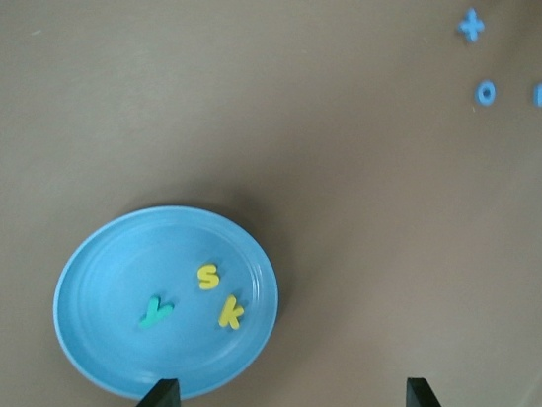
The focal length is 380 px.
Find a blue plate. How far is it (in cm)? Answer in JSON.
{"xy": [136, 321], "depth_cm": 37.2}
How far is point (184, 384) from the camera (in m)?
0.393
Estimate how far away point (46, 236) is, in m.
0.334
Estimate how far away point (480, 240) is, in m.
0.499
